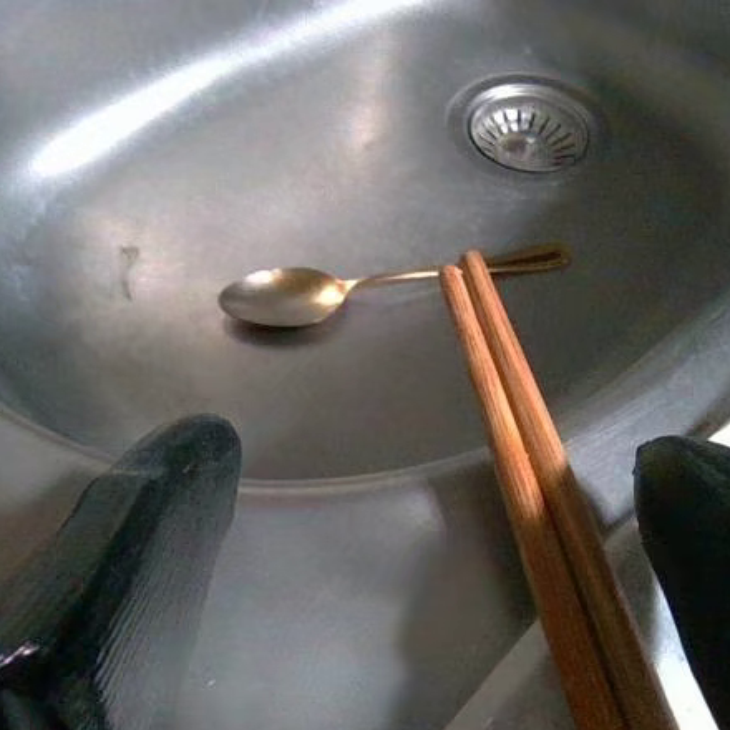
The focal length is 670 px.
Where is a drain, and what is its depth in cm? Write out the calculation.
Pixel: (531, 128)
Edges: (468, 126), (589, 126)
Apparent size = 589 − 468 = 121 px
Real size ≈ 8.1 cm
Depth = focal length × real size ÷ apparent size = 670 × 8.1 ÷ 121 = 44.9 cm
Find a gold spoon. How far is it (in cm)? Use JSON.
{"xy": [272, 297], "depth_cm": 35.9}
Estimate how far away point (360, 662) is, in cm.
10.8
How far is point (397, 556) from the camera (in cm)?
11.7
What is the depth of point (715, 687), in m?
0.080
